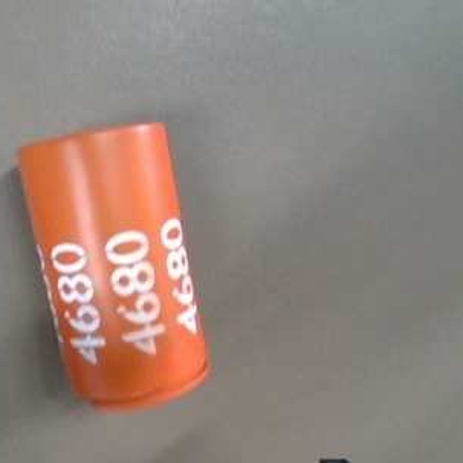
### Please check if the orange cylinder at (100, 190)'s width goes beyond 2 centimetres.
yes

### The orange cylinder at (100, 190) — depth? Roughly is fine. Don't use digits.
seventeen centimetres

### Compute the real length of the orange cylinder at (100, 190). Roughly is fine. Don't use digits.
eight centimetres

